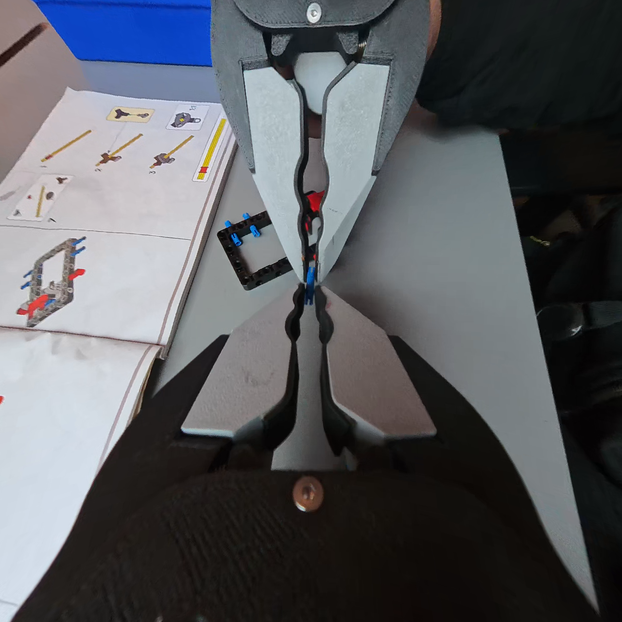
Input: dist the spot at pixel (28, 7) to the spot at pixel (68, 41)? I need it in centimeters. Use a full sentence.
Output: The 3D distance between the spot at pixel (28, 7) and the spot at pixel (68, 41) comes to 19.8 centimeters.
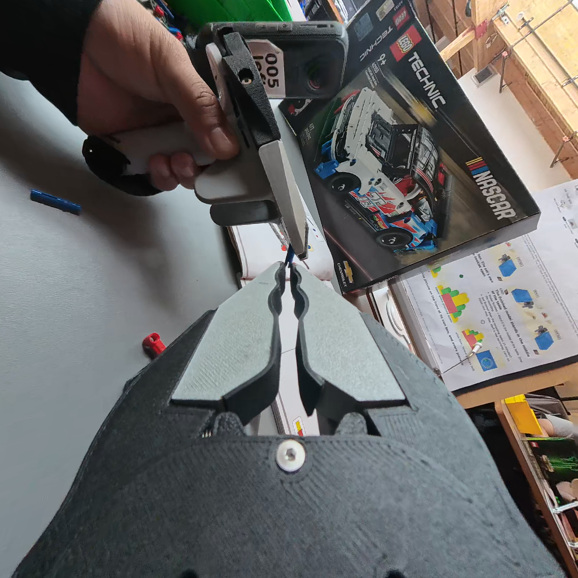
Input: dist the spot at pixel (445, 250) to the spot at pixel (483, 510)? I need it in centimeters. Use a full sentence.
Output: The 3D distance between the spot at pixel (445, 250) and the spot at pixel (483, 510) comes to 34.9 centimeters.
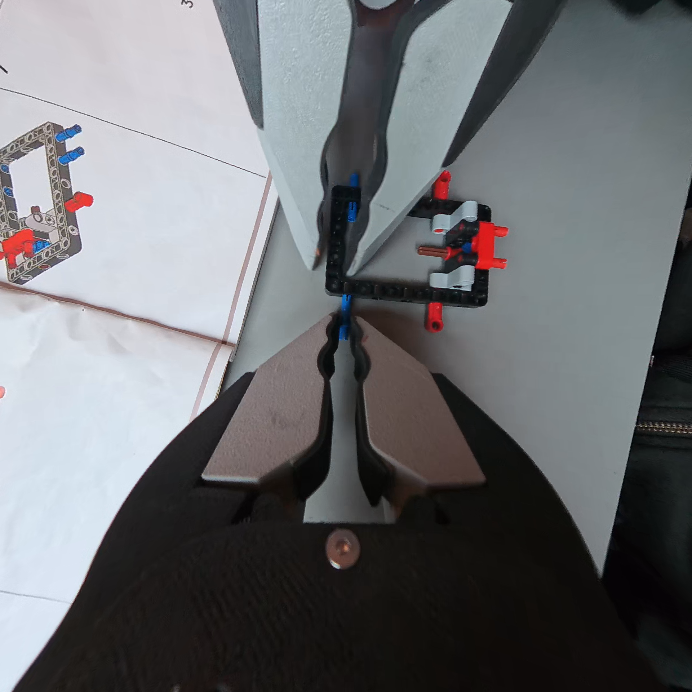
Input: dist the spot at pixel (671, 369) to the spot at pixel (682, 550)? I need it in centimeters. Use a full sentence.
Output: The 3D distance between the spot at pixel (671, 369) and the spot at pixel (682, 550) comes to 11.5 centimeters.
